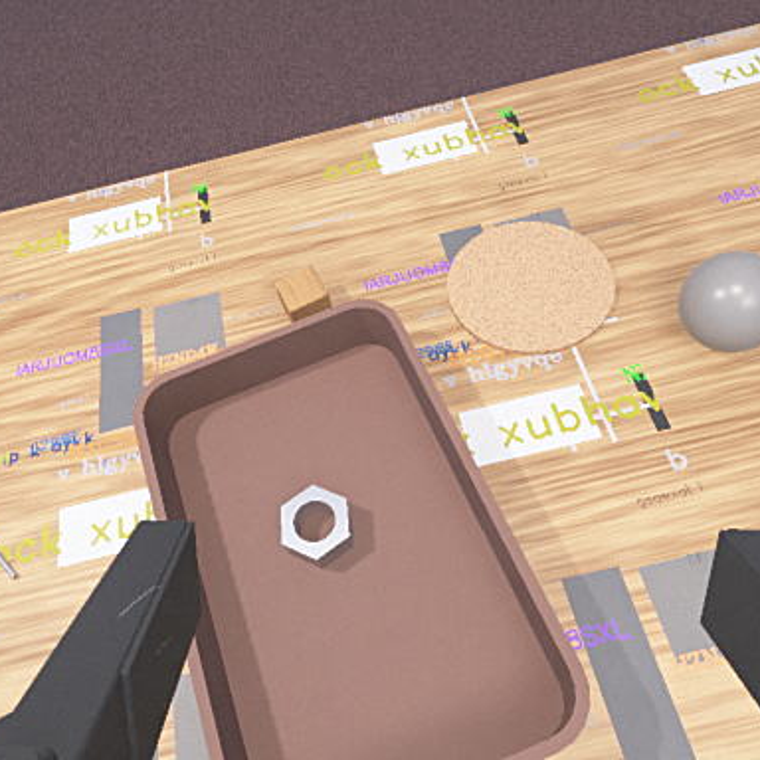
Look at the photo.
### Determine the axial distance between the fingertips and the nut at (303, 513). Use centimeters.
18.7

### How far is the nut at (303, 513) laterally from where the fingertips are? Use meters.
left by 0.046

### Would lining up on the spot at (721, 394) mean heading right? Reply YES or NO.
YES

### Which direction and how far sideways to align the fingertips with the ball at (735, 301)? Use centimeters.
right by 16.0

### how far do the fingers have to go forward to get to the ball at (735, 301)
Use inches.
8.3

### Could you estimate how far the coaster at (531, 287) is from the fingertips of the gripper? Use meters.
0.294

